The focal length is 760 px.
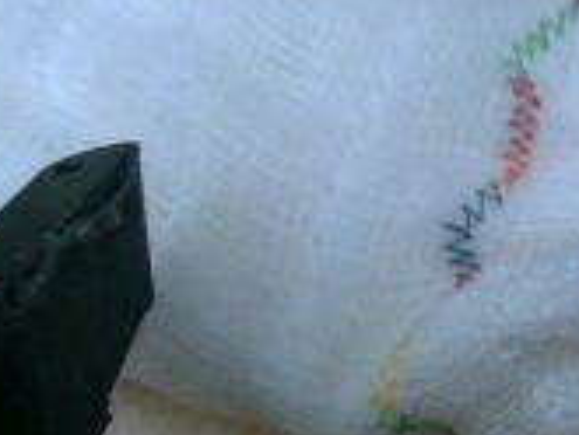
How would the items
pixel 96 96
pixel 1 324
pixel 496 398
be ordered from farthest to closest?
1. pixel 96 96
2. pixel 496 398
3. pixel 1 324

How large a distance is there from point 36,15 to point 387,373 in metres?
0.075

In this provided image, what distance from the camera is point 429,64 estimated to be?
107mm

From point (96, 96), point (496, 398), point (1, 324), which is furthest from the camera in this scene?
point (96, 96)

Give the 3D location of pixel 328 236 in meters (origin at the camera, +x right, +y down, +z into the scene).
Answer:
(0.005, 0.002, 0.097)

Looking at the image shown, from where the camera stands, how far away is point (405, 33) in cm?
11.1

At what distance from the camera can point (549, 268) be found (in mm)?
89

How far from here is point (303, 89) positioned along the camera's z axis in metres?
0.106

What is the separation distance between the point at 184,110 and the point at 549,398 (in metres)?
0.060

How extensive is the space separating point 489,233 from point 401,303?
14 mm

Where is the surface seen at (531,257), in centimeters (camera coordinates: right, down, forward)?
(3.0, 0.5, 9.2)

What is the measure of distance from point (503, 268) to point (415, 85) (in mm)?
29

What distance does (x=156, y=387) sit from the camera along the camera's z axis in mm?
104

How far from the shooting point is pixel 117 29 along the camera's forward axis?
0.393 ft

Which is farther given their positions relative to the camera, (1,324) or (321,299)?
(321,299)

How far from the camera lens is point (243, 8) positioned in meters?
0.119

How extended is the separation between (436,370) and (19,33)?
0.077 m

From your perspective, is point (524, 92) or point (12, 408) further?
point (524, 92)

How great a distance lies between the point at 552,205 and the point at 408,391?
0.030 m

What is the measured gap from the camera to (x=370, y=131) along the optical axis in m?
0.103

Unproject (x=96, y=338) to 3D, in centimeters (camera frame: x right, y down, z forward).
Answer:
(-2.0, 1.3, 8.2)

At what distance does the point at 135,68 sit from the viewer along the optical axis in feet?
0.358
